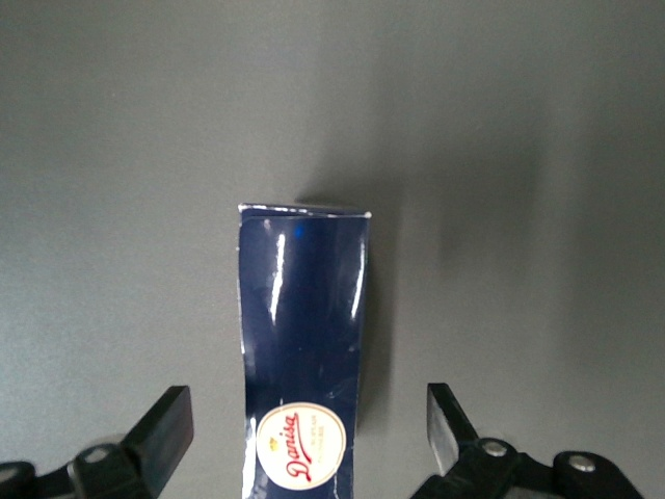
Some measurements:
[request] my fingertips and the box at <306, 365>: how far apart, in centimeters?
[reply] 3.3 cm
